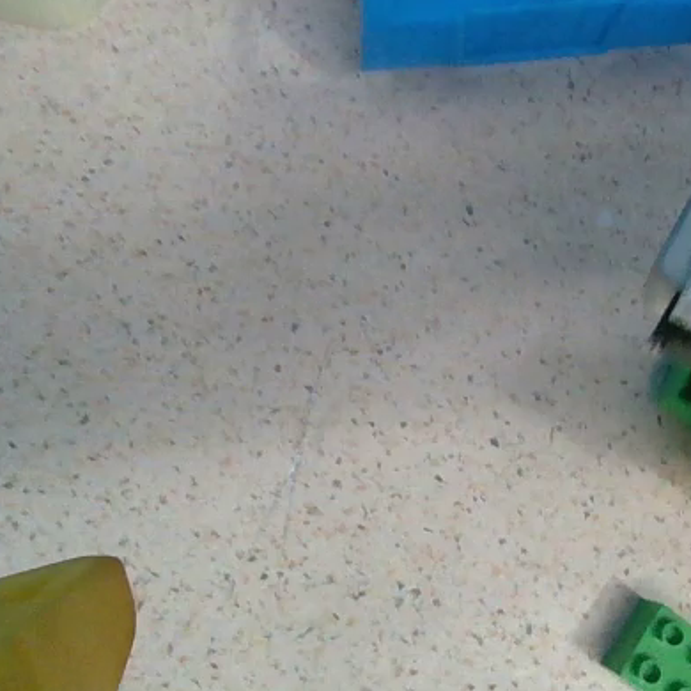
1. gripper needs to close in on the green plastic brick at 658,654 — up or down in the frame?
down
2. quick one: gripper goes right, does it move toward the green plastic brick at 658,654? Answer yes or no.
yes
